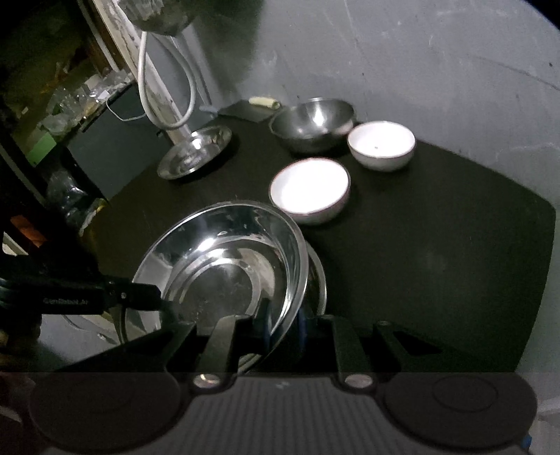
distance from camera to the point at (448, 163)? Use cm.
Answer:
28.1 centimeters
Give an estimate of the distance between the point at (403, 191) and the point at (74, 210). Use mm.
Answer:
1736 millimeters
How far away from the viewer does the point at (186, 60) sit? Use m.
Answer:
0.608 meters
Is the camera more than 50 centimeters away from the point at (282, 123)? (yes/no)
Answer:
No
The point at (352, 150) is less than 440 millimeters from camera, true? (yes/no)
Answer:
Yes
